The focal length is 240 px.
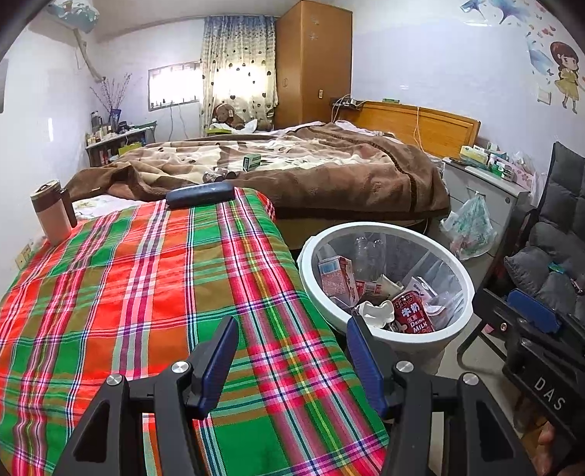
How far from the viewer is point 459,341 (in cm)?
69.5

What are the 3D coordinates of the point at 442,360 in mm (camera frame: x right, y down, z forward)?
(536, 420, 634)

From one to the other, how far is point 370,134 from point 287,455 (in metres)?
1.779

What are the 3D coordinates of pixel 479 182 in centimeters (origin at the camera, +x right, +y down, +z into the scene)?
(75.8, -24.6, 73.2)

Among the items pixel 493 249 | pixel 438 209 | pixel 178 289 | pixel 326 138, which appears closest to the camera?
pixel 178 289

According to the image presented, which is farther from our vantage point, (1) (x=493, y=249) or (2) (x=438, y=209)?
(2) (x=438, y=209)

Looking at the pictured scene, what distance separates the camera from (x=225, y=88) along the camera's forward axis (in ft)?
7.352

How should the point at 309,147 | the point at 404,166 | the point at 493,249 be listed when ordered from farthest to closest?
the point at 309,147
the point at 404,166
the point at 493,249

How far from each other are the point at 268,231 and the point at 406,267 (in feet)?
0.801

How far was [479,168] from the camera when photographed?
78.7 centimetres

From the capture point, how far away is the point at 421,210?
0.911m

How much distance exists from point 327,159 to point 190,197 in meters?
0.840

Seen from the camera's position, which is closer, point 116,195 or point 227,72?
point 116,195

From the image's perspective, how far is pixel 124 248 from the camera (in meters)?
0.307

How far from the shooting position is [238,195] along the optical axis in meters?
0.491

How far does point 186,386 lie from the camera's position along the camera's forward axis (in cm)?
6.3

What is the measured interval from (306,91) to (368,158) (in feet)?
4.193

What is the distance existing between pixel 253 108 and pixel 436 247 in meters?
2.705

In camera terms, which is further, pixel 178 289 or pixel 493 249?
pixel 493 249

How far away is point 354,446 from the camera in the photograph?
110mm

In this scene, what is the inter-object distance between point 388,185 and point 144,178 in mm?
961

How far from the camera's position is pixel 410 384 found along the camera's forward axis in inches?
2.35

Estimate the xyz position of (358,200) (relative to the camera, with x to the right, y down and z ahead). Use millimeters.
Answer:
(234, -134, 815)
